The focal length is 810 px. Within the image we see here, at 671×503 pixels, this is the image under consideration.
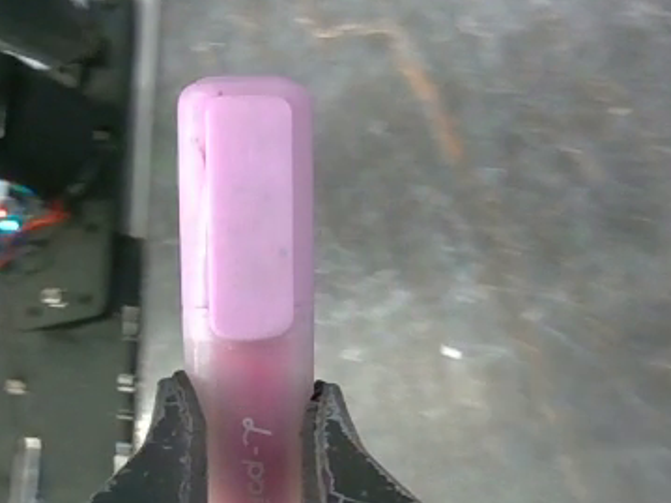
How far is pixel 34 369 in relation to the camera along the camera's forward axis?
420mm

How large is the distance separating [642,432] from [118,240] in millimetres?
266

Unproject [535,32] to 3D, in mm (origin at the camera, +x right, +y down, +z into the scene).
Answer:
(79, -86, 335)

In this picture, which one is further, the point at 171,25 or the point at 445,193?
the point at 171,25

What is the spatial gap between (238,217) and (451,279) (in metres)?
0.192

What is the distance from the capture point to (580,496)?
0.885ft

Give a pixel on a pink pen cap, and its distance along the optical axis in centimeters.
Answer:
(242, 202), 13.8 centimeters

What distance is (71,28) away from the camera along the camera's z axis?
176mm

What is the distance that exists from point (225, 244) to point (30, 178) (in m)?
0.297

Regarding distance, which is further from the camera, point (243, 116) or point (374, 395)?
point (374, 395)

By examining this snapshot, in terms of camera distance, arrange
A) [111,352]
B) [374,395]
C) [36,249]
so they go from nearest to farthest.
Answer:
[374,395]
[111,352]
[36,249]

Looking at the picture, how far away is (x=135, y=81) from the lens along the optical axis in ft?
1.483

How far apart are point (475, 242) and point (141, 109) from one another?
217 millimetres

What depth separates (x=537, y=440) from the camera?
283mm

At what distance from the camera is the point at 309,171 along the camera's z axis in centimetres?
14.2

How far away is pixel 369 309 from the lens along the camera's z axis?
333 mm

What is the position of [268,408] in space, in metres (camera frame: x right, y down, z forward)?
(-0.012, 0.028, 0.140)

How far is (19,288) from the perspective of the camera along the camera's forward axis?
1.433 ft
